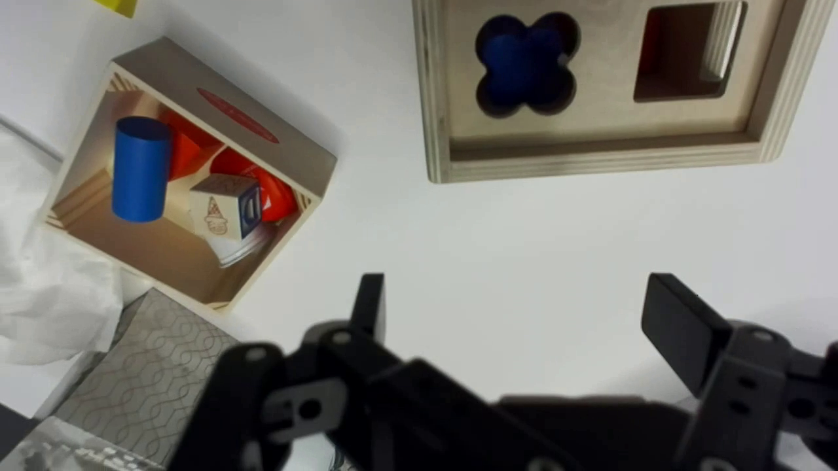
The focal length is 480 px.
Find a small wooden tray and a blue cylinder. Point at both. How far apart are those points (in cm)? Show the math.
Small wooden tray: pixel (262, 118), depth: about 31.2 cm
Blue cylinder: pixel (140, 176), depth: about 28.6 cm
Difference in the image plane: about 7.6 cm
Depth difference = 31.2 - 28.6 = 2.6 cm
Total distance = sqrt(difference in the image plane^2 + depth difference^2) = sqrt(7.6^2 + 2.6^2) = 8.0 cm
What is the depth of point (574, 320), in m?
0.43
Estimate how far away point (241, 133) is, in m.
0.28
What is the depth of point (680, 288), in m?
0.14
